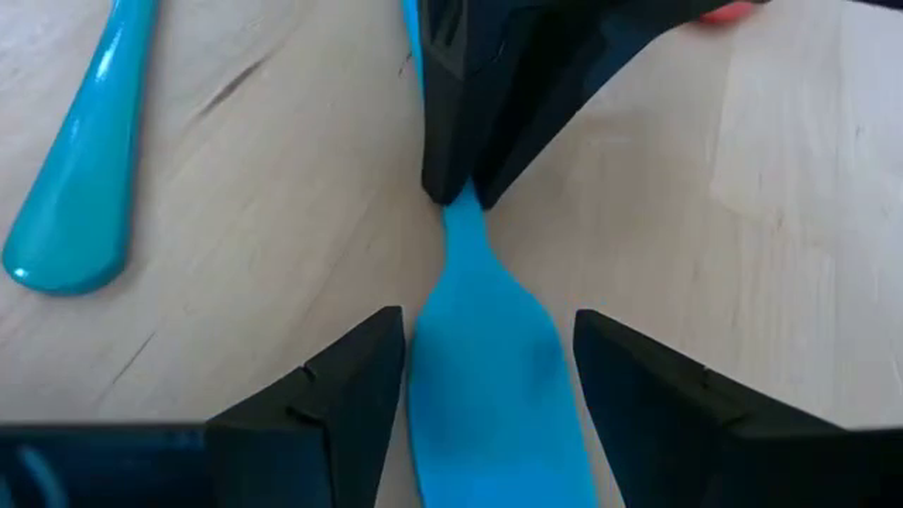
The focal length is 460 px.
What vertical offset, in the gripper frame, lies between the teal handle at [67, 242] and the gripper's approach axis?
[a] 0.9 in up [b] 0.9 in down
Answer:
[a]
Which direction, left or right, aligns the end effector with the teal handle at [67, 242]?
[a] left [b] right
Answer:
[a]
Operator here: in the gripper camera, should I jog up or down to aim at the blue spatula at [497, 439]?
[a] up [b] down
Answer:
[b]
How far does the camera sit from the teal handle at [67, 242]?
[a] 2.7 in [b] 4.0 in [c] 1.8 in [d] 1.2 in
Answer:
[b]
